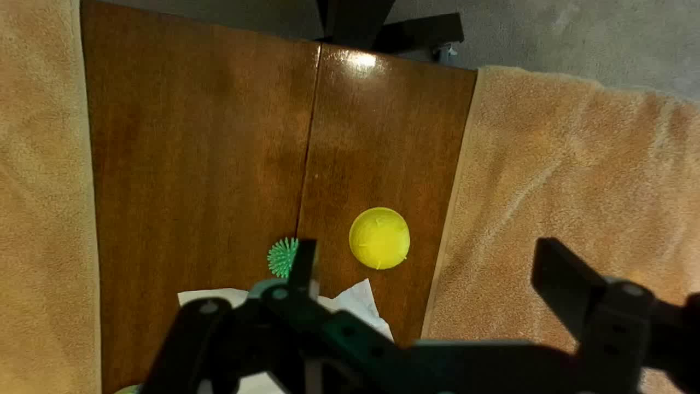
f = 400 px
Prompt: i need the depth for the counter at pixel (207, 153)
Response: Approximately 370 millimeters.

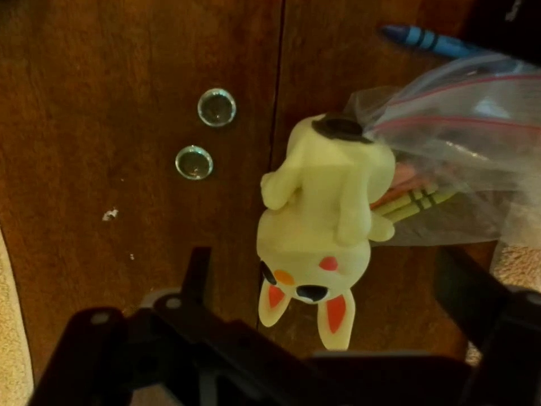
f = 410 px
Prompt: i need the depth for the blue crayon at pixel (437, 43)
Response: Approximately 193 millimeters.

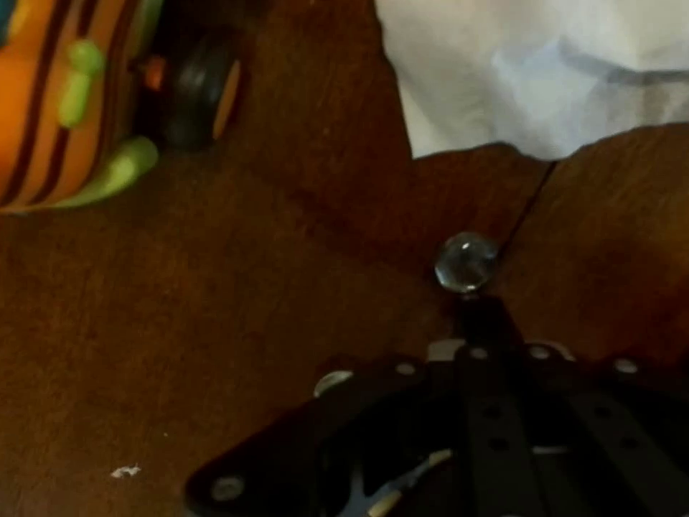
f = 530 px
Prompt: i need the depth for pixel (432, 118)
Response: Approximately 146 millimeters.

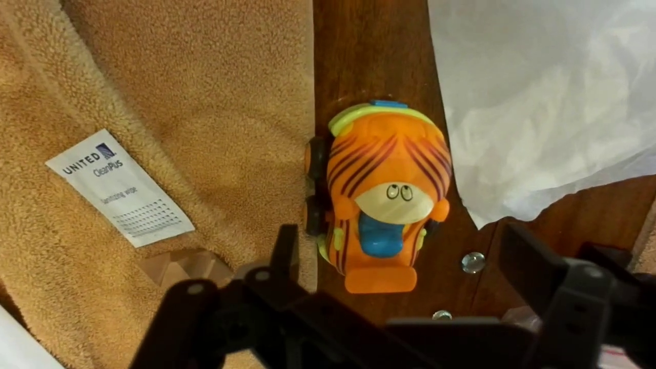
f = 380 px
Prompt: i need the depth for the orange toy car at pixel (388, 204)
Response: Approximately 210 millimeters.

